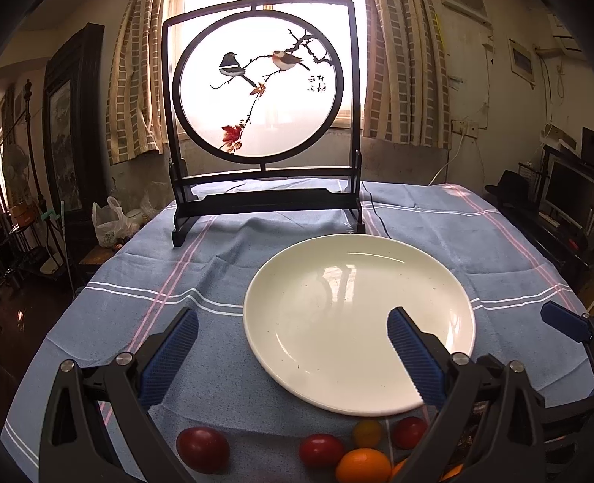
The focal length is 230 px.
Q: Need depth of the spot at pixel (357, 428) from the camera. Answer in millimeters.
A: 129
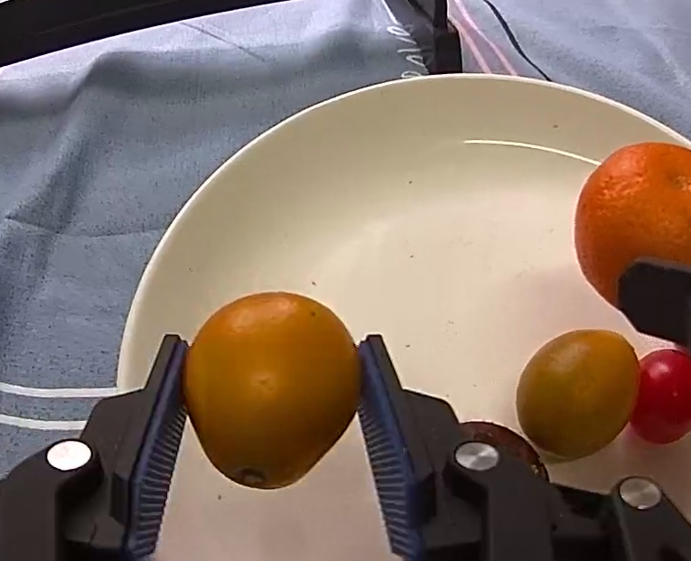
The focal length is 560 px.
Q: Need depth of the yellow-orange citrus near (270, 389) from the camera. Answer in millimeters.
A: 100
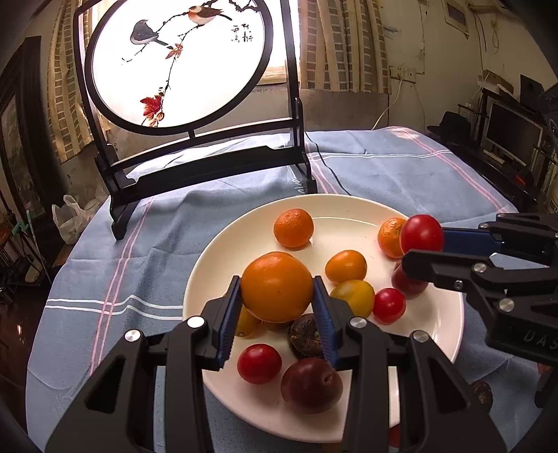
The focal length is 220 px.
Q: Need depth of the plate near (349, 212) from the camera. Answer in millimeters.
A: 252
